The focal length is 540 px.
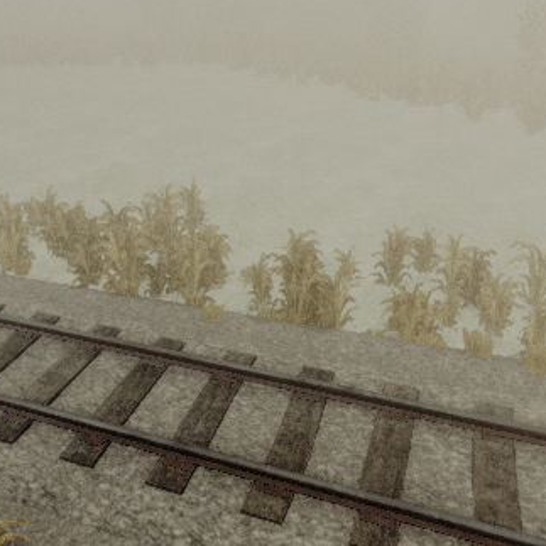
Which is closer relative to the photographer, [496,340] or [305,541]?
[305,541]

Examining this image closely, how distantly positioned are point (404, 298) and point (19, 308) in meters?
6.85

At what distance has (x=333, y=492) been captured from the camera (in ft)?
20.7

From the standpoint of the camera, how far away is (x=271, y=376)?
7.89m

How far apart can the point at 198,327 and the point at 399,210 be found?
27.1ft

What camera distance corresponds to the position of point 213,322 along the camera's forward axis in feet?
31.7

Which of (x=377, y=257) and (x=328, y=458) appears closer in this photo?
(x=328, y=458)

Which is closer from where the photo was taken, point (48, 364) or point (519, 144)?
point (48, 364)

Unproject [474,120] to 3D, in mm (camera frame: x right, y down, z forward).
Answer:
(8222, -6270, 21597)

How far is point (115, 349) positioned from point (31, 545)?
3.05m

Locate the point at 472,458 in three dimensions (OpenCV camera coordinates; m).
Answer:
(2.41, 2.22, 6.79)

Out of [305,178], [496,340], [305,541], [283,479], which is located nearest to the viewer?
[305,541]

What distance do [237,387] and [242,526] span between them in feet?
6.82

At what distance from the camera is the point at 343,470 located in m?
6.76

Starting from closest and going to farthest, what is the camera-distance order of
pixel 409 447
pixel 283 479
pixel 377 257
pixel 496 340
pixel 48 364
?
pixel 283 479 → pixel 409 447 → pixel 48 364 → pixel 496 340 → pixel 377 257

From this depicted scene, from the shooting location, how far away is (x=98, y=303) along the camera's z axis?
10.3 m

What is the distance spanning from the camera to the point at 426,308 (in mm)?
9304

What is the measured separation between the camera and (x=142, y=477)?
678 cm

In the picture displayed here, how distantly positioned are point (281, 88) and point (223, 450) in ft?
85.5
